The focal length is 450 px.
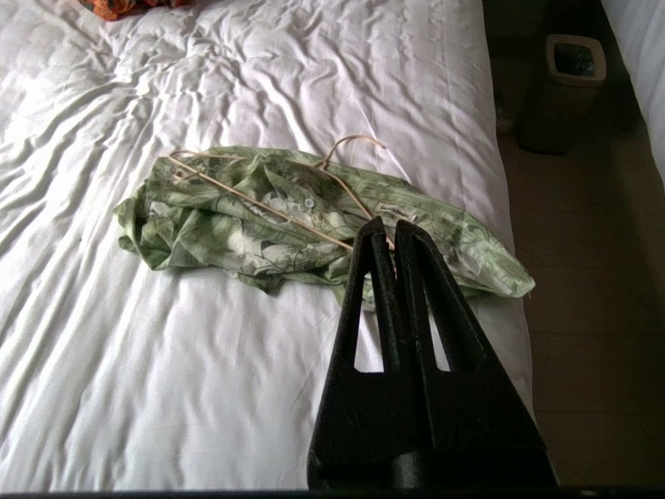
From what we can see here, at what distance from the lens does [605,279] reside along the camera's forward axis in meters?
1.241

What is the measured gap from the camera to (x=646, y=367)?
3.580ft

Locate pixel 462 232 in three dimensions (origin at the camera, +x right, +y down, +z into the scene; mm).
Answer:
(178, -23, 601)

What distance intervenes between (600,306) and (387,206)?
90.6 cm

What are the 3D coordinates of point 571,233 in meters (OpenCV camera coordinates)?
(0.745, -0.051, 1.343)

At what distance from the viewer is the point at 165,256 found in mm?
597

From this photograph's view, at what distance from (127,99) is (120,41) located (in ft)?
0.652

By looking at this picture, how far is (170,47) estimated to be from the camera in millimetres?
902

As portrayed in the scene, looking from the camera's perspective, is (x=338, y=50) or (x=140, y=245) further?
(x=338, y=50)

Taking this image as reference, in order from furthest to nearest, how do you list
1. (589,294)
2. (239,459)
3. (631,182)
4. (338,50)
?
1. (631,182)
2. (589,294)
3. (338,50)
4. (239,459)

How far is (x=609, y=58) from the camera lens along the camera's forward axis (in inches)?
52.81

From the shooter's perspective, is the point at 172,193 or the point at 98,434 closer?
the point at 98,434

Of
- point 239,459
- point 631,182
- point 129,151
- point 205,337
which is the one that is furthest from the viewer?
point 631,182

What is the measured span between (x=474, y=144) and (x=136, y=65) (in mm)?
653

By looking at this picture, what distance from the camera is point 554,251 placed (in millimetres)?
1307

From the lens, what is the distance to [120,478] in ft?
1.540

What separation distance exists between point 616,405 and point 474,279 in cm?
78.7

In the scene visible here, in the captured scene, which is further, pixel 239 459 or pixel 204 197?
pixel 204 197

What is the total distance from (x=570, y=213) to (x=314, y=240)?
1137 mm

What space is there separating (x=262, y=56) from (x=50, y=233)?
0.485 meters

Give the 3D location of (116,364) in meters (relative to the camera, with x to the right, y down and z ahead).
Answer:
(-0.252, 0.134, 0.535)

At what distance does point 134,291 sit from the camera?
1.929 ft

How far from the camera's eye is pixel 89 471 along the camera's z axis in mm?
473
